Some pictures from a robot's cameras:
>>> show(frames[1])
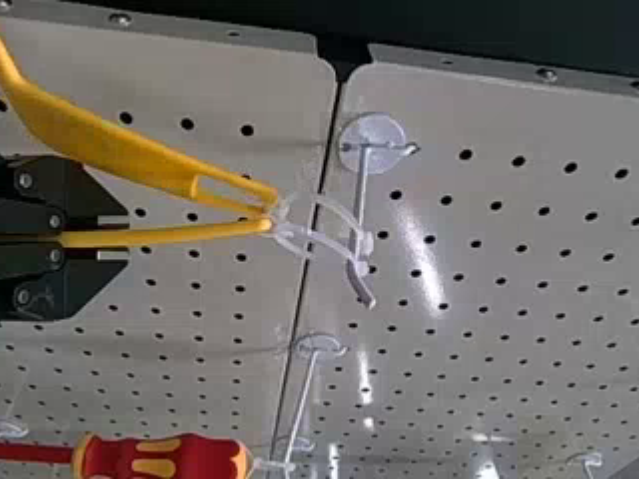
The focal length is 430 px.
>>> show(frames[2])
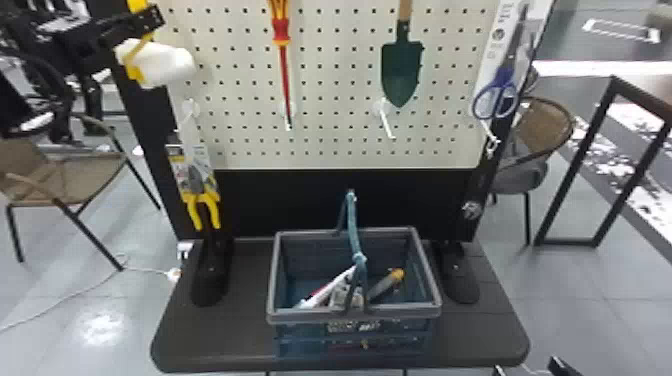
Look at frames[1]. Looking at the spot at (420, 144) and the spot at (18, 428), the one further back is the spot at (18, 428).
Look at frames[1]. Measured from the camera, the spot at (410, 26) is 208mm away.
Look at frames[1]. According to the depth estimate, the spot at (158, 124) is 208mm from the camera.
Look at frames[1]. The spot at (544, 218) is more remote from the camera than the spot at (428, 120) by 44mm.
